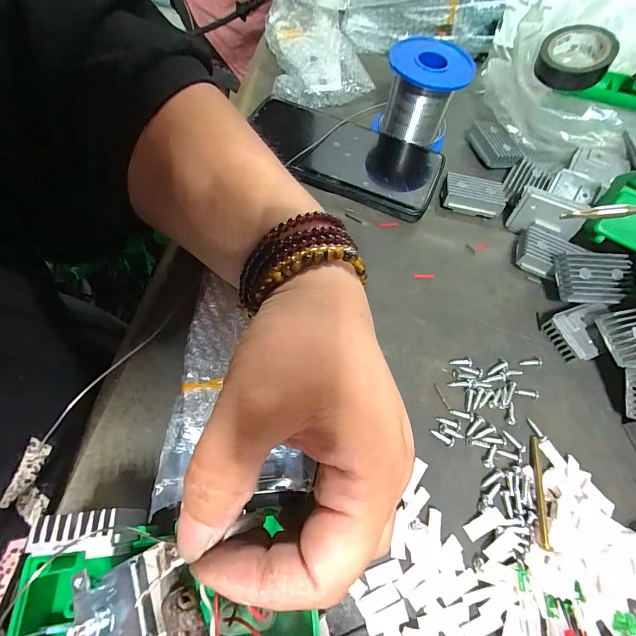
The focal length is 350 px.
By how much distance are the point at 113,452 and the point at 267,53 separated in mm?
378

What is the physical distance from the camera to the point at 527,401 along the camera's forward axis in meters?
0.21

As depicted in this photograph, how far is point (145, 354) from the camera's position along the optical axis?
0.689ft

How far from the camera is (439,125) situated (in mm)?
295

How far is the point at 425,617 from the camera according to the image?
0.16 m

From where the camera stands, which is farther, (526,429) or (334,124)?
(334,124)

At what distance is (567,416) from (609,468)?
0.113 feet

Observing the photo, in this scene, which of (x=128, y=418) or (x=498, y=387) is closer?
(x=128, y=418)

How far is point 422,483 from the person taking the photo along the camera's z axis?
189 millimetres

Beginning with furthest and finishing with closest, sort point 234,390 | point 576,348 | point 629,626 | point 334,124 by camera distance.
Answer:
1. point 334,124
2. point 576,348
3. point 629,626
4. point 234,390

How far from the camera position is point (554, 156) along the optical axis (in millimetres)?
315

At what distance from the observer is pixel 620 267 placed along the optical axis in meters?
0.24

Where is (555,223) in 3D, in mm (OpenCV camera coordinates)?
(178, -71, 262)

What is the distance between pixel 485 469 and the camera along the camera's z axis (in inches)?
7.76

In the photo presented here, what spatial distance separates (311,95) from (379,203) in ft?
0.42

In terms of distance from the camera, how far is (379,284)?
0.25 metres

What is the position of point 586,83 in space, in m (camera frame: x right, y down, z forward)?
(0.258, -0.226, 0.335)

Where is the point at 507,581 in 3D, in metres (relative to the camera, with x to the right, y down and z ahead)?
(0.094, 0.130, 0.172)

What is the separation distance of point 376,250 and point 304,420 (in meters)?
0.18

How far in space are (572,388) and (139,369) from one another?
270mm

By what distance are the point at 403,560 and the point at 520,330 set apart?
0.16m

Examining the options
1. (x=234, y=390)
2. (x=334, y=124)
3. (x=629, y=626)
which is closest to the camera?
(x=234, y=390)

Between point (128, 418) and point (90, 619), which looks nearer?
point (90, 619)
